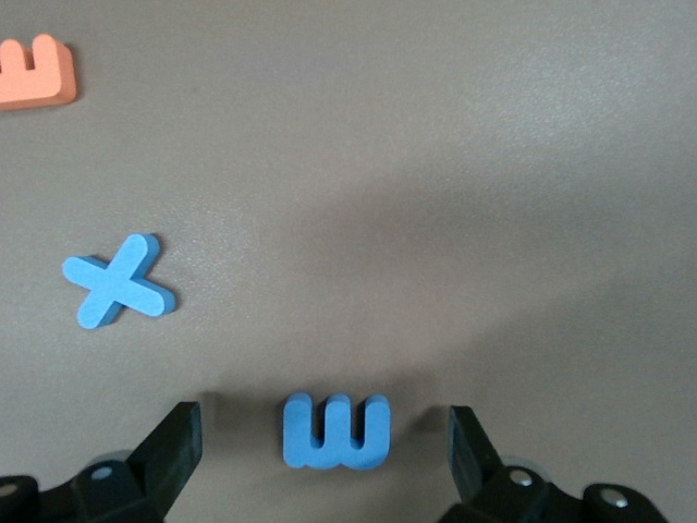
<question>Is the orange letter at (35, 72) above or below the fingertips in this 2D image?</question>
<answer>above</answer>
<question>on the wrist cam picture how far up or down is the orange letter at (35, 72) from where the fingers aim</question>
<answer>12.8 cm up</answer>
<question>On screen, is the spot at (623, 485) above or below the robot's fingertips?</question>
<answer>below</answer>
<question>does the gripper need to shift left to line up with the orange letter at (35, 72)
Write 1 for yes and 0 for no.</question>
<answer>1</answer>
